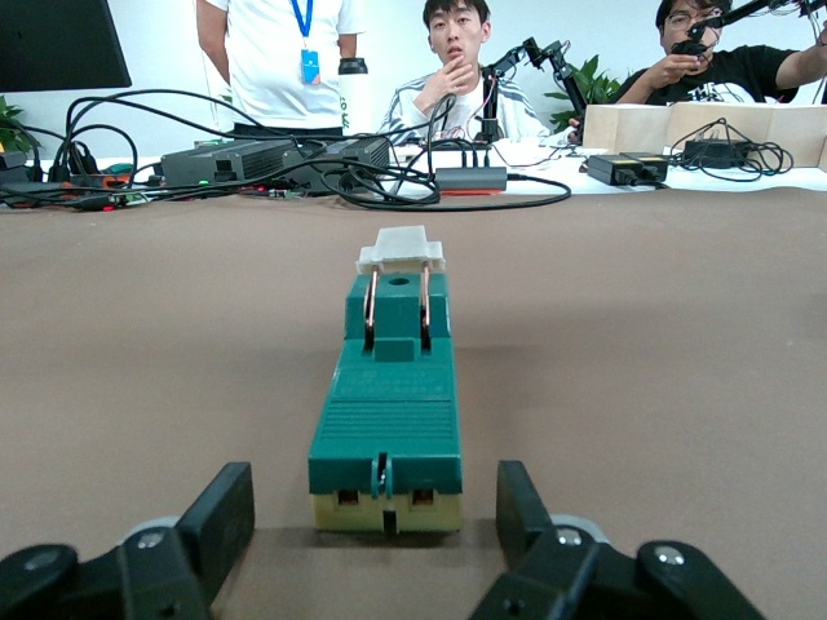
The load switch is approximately 42 mm in width.
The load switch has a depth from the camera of 160 mm.
